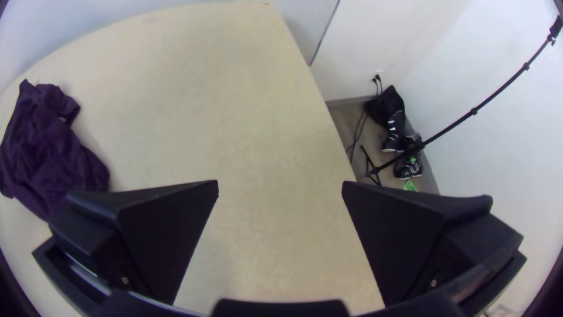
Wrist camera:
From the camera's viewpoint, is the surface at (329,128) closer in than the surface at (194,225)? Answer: no
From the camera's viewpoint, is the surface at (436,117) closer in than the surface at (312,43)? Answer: no
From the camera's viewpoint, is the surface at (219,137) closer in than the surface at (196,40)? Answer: yes
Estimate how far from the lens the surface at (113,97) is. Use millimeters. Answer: ~246 millimeters
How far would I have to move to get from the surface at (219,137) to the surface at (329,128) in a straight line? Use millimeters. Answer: ~164 millimeters
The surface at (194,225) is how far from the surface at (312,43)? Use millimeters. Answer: ~820 millimeters
